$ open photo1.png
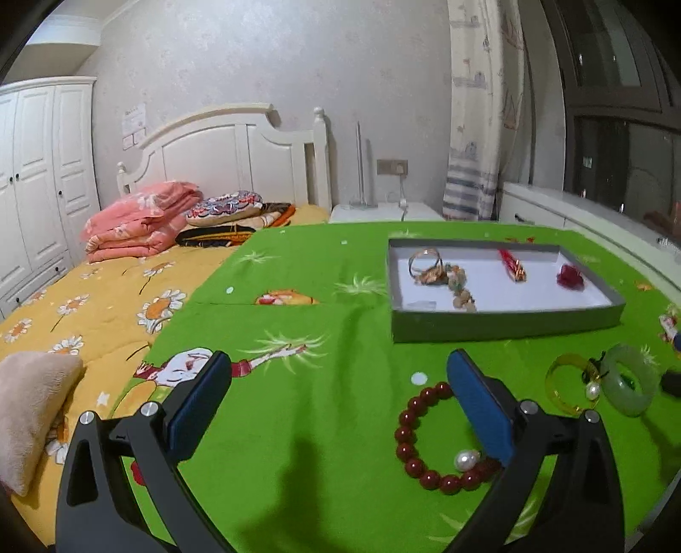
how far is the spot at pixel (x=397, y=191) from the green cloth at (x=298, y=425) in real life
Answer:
56.0in.
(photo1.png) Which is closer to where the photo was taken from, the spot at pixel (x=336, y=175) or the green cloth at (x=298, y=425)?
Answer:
The green cloth at (x=298, y=425).
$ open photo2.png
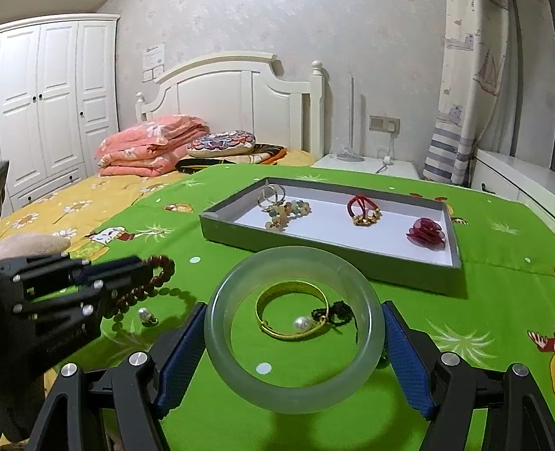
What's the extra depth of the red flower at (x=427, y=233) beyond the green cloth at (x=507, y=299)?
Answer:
3.5in.
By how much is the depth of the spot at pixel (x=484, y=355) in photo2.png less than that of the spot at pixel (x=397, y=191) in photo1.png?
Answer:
49.6in.
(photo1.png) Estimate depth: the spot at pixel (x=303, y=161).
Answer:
51.4in.
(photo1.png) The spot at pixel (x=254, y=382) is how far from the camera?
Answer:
7.2in.
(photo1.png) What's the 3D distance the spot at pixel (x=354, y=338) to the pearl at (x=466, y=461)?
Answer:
5.4in.
